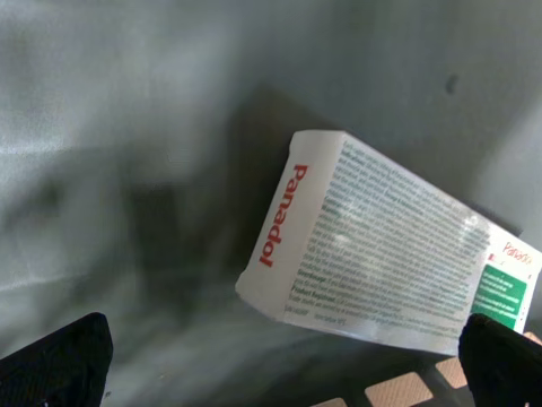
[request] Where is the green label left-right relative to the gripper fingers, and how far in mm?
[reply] 86mm to the right.
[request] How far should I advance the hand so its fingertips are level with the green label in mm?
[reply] 42mm.
